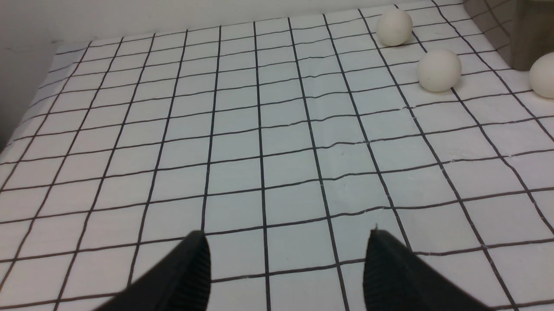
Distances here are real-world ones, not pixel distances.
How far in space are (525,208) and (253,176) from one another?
0.675ft

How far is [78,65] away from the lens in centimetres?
51.9

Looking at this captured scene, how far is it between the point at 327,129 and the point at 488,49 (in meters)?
0.215

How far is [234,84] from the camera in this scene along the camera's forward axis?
1.446 ft

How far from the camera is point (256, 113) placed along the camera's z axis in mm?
397

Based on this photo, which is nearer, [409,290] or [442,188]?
[409,290]

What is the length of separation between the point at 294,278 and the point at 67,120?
317 millimetres

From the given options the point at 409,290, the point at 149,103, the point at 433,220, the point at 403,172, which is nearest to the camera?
the point at 409,290

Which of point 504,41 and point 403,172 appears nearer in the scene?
point 403,172

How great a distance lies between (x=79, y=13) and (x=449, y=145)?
1.657 ft

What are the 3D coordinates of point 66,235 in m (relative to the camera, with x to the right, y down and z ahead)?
(-0.169, 0.060, 0.313)

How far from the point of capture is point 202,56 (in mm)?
496

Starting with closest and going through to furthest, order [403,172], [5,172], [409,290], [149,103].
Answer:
1. [409,290]
2. [403,172]
3. [5,172]
4. [149,103]

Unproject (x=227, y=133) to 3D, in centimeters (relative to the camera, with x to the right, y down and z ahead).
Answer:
(-4.9, -2.6, 38.0)

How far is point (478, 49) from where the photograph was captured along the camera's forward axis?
43.1 cm

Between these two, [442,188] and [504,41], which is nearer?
[442,188]

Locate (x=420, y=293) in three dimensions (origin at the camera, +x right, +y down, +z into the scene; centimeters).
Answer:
(2.9, 2.7, 8.1)

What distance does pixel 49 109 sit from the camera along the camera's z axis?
1.478 ft

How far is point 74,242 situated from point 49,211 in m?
0.049

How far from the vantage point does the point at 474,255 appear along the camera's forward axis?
0.847 ft

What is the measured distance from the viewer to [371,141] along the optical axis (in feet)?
1.139

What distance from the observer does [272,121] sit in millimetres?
384

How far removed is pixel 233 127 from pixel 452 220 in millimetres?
213
